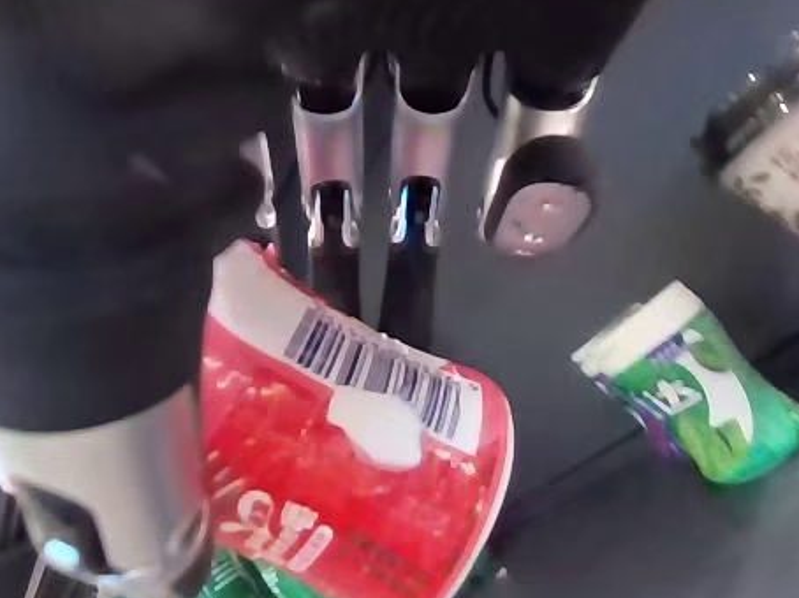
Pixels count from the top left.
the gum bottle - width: 6 cm
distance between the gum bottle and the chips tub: 26 cm
